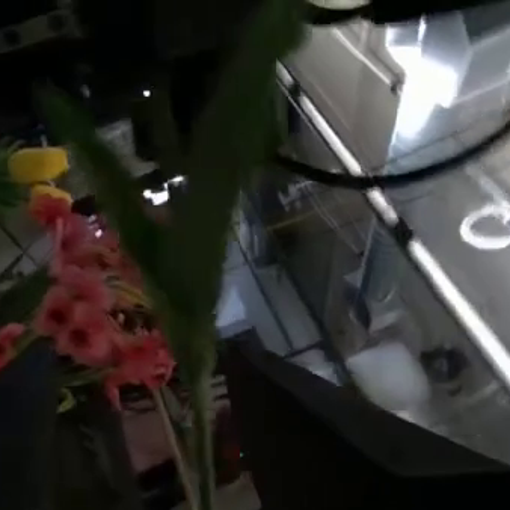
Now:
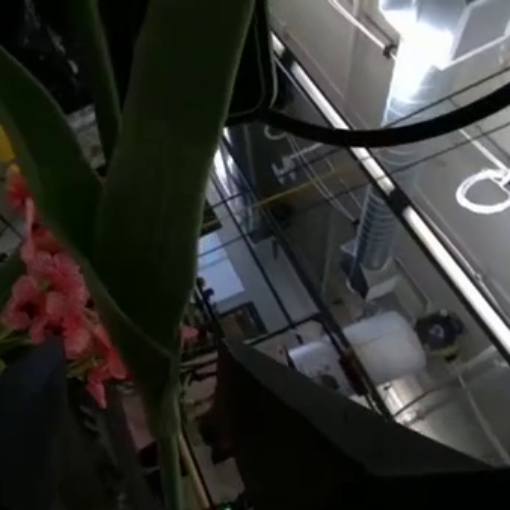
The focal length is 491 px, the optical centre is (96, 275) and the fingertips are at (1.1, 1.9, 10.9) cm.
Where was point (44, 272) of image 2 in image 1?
[73, 283]
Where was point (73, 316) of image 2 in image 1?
[97, 323]
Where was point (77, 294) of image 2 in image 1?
[101, 304]
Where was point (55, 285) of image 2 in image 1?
[81, 295]
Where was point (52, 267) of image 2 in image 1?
[80, 279]
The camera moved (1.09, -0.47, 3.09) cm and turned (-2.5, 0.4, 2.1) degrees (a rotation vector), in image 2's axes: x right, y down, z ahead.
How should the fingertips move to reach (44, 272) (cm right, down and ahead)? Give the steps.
In image 1: (73, 283)
Lens distortion: small
With the camera's turn undone = (73, 283) rotated by (2.5, -0.4, -2.1) degrees = (69, 262)
Disparity in x = 69 - 44 = 25 px
Pixels from centre = 69 - 96 = -27 px
Depth = (focal length * move right - pixels from centre * move ahead) / disparity = (491 * 1.09 - (-27) * 3.09) / 25 = (535.19 - (-83.43)) / 25 = 618.62 / 25 = 24.7 cm
Right of the camera = (x - centre x) * depth / focal length = (44 - 96) * 24.7 / 491 = -2.6 cm
Down from the camera = (y - centre y) * depth / focal length = (272 - 275) * 24.7 / 491 = -0.2 cm
Offset = (right, down, depth) - fingertips = (-2.6, -0.2, 24.7) - (1.1, 1.9, 10.9) = (-3.7, -2.1, 13.8) cm
Between the fingers? no
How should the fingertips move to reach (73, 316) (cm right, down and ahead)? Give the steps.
In image 1: (97, 323)
Lens distortion: small
With the camera's turn undone = (97, 323) rotated by (2.5, -0.4, -2.1) degrees = (95, 301)
Disparity in x = 95 - 73 = 22 px
Pixels from centre = 95 - 96 = -1 px
Depth = (focal length * move right - pixels from centre * move ahead) / disparity = (491 * 1.09 - (-1) * 3.09) / 22 = (535.19 - (-3.09)) / 22 = 538.28 / 22 = 24.5 cm
Right of the camera = (x - centre x) * depth / focal length = (73 - 96) * 24.5 / 491 = -1.1 cm
Down from the camera = (y - centre y) * depth / focal length = (316 - 275) * 24.5 / 491 = 2.0 cm
Offset = (right, down, depth) - fingertips = (-1.1, 2.0, 24.5) - (1.1, 1.9, 10.9) = (-2.2, 0.1, 13.6) cm
Between the fingers? no
